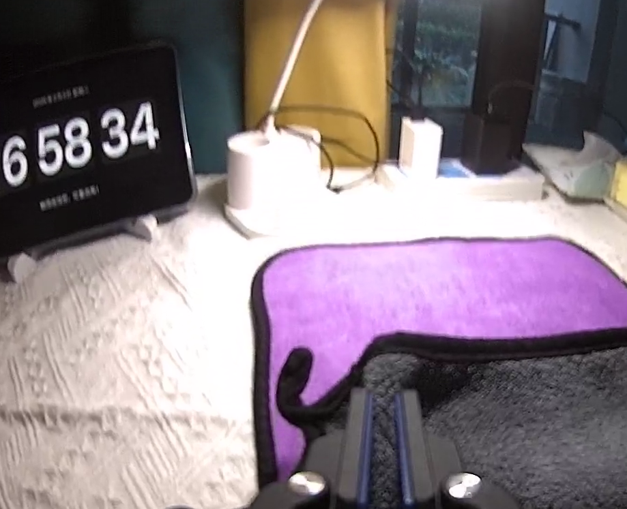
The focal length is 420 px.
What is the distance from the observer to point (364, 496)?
0.231ft

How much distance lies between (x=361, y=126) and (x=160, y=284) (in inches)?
10.24

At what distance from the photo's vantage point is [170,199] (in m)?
0.381

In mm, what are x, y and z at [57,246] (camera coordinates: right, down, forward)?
(-251, -15, 354)

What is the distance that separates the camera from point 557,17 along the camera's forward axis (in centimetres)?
182.7

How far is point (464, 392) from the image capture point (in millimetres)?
123

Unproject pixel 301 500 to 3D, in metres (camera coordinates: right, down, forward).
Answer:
(-0.004, 0.045, 0.068)

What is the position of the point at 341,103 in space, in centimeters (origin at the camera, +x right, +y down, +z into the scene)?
(2.5, -15.5, 41.2)

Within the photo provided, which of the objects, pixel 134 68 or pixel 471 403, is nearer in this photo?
pixel 471 403

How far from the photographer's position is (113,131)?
0.359m

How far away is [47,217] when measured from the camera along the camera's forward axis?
13.18 inches

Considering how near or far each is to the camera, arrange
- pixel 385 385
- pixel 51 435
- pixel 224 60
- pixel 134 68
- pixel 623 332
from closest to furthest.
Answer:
1. pixel 385 385
2. pixel 623 332
3. pixel 51 435
4. pixel 134 68
5. pixel 224 60

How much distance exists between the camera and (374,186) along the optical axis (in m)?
0.440

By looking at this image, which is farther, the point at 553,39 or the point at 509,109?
the point at 553,39

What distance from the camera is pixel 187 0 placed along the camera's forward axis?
13.99 inches

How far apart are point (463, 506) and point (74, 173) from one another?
15.74 inches

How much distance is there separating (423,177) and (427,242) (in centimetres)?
9.6

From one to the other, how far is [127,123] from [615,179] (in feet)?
1.703

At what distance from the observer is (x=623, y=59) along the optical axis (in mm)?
1582

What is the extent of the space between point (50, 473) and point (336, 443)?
0.559 feet

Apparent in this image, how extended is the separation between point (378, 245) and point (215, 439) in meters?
0.204

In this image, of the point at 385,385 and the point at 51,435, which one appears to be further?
the point at 51,435

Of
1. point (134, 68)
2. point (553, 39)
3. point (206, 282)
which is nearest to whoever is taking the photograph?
point (206, 282)
